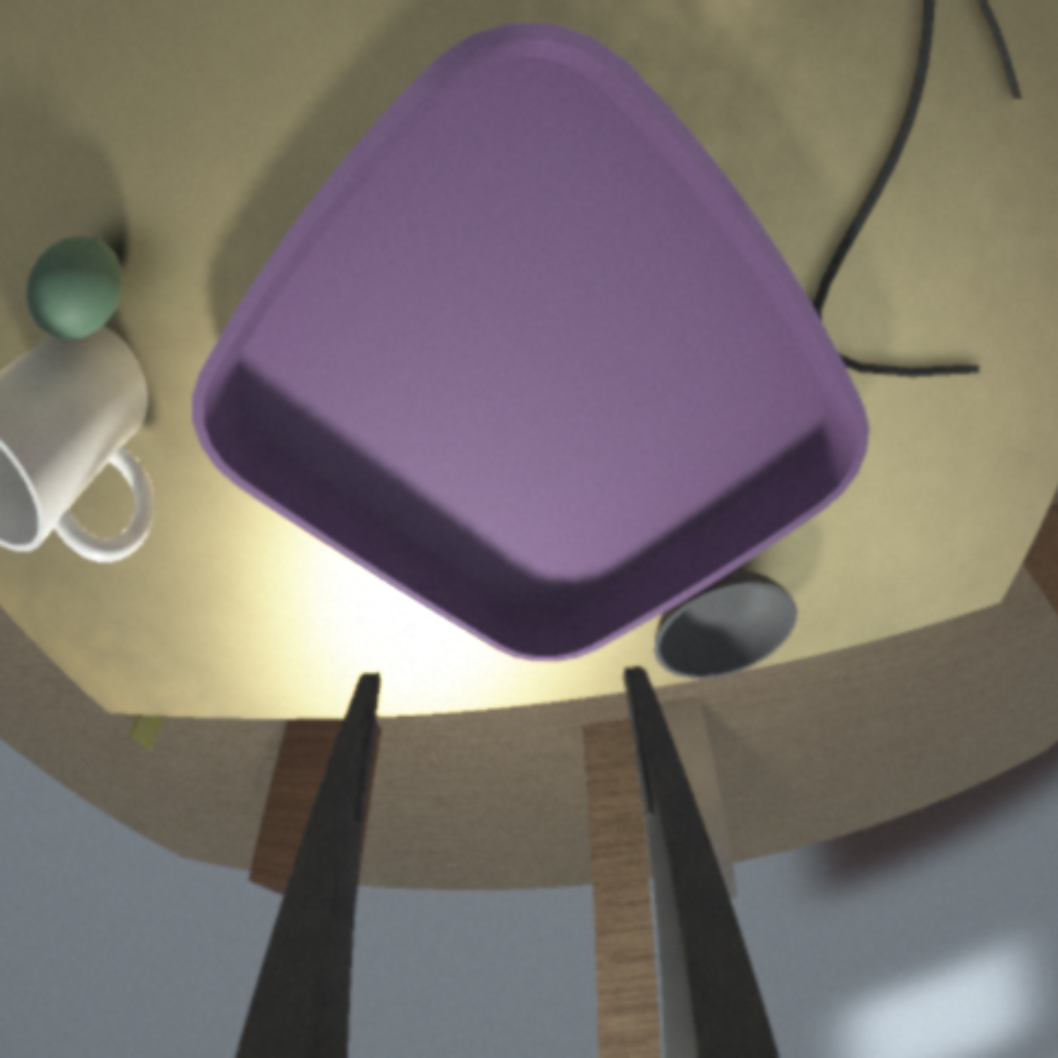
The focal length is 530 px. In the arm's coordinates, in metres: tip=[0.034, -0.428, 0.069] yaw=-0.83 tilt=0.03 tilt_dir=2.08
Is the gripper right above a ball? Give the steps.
Ball: pixel (73, 287)
Going straight down, the gripper lands at: (505, 441)
Offset right in the image ≈ -0.155 m
Offset up in the image ≈ 0.099 m
Image right, in the arm's axes = (cos(yaw), sin(yaw)) = (cos(-0.83), sin(-0.83)) = (0.675, -0.738)
Image up, in the arm's axes = (-sin(yaw), cos(yaw)) = (0.738, 0.675)
Move = offset right · image right + offset up · image up = -0.155 · (0.675, -0.738) + 0.099 · (0.738, 0.675) = (-0.032, 0.181) m
Target = tip + move = (0.034, -0.428) + (-0.032, 0.181) = (0.002, -0.247) m
Length of the move = √((-0.032)² + 0.181²) = 0.184 m
Lined up (within 0.02 m)? 0.184 ≥ 0.02, so no
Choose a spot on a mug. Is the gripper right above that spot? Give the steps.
Mug: pixel (49, 441)
Going straight down, the gripper lands at: (505, 441)
Offset right in the image ≈ -0.166 m
Offset up in the image ≈ 0.050 m
Image right, in the arm's axes = (cos(yaw), sin(yaw)) = (cos(-0.83), sin(-0.83)) = (0.675, -0.738)
Image up, in the arm's axes = (-sin(yaw), cos(yaw)) = (0.738, 0.675)
Move = offset right · image right + offset up · image up = -0.166 · (0.675, -0.738) + 0.050 · (0.738, 0.675) = (-0.075, 0.156) m
Target = tip + move = (0.034, -0.428) + (-0.075, 0.156) = (-0.041, -0.272) m
Length of the move = √((-0.075)² + 0.156²) = 0.173 m
Lined up (within 0.02 m)? 0.173 ≥ 0.02, so no
